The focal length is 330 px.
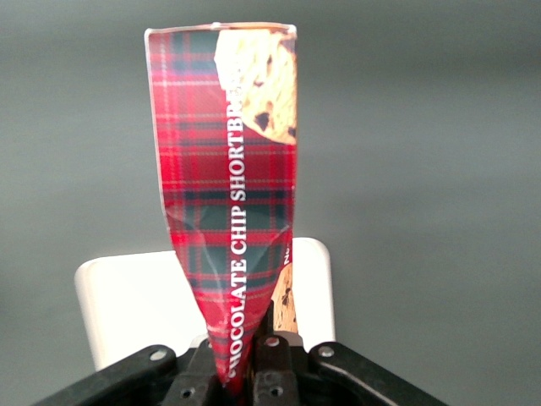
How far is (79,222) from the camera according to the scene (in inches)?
18.50

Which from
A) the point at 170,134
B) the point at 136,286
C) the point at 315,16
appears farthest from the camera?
the point at 136,286

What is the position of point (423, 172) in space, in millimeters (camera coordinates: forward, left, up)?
(468, -215, 51)

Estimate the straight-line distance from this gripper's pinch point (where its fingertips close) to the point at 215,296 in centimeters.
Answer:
7.4

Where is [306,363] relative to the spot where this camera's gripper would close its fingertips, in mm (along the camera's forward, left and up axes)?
(-54, -23, 0)

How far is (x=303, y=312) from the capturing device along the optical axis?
490mm

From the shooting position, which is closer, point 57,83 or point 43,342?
point 57,83

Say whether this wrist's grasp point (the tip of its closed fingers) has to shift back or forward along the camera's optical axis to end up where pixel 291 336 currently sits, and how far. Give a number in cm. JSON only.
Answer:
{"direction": "back", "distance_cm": 3.0}

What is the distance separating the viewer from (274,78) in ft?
0.28

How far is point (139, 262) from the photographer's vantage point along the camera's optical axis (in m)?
0.48

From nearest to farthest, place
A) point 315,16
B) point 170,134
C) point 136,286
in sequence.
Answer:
point 170,134
point 315,16
point 136,286

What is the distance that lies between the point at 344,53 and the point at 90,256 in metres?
0.46

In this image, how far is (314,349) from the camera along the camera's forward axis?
11.0 centimetres

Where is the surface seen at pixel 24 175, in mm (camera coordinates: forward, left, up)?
(457, 349, 45)

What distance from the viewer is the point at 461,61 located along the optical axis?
433 millimetres

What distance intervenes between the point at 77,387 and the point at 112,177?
1.359 ft

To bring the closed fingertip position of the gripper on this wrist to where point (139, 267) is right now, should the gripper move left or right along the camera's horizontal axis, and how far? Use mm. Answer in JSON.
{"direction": "left", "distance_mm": 184}

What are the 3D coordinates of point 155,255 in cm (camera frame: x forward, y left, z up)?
(48.1, 17.3, -7.1)

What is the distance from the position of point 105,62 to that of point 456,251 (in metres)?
0.56

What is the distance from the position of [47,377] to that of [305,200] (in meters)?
0.49

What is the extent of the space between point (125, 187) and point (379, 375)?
44.5 cm

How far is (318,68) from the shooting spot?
1.424 feet

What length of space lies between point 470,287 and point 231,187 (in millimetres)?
533

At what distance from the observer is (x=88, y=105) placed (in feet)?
1.45

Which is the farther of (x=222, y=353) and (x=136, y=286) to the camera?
(x=136, y=286)

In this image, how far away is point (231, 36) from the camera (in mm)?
83

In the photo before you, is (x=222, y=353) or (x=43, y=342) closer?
(x=222, y=353)
